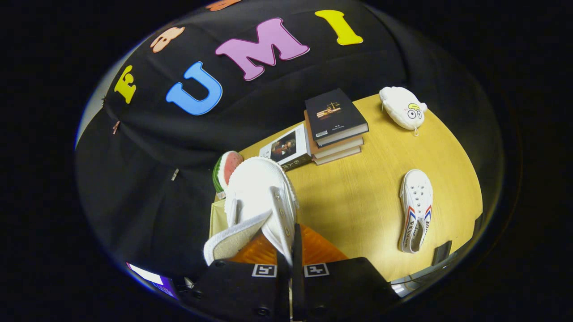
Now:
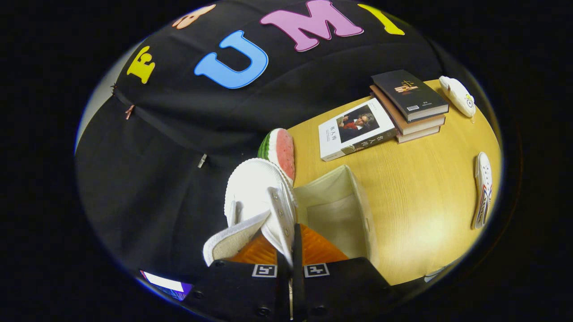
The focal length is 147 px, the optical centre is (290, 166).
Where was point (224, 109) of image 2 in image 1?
[190, 131]
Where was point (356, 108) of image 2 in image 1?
[287, 134]
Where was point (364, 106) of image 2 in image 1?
[292, 132]
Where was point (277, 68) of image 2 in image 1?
[230, 97]
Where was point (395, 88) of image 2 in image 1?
[317, 113]
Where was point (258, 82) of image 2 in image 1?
[215, 109]
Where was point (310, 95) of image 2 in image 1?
[259, 120]
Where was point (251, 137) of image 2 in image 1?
[213, 156]
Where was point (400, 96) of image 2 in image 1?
[317, 121]
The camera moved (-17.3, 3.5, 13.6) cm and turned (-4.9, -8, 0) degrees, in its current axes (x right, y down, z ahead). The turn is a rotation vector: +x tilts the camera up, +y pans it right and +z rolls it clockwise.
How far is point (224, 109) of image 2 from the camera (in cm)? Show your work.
In image 1: (190, 131)
Lens distortion: too large to triangulate
Depth by eye ~ 70.4 cm
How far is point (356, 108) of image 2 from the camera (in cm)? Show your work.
In image 1: (287, 134)
Lens distortion: too large to triangulate
Depth by eye ~ 46.4 cm
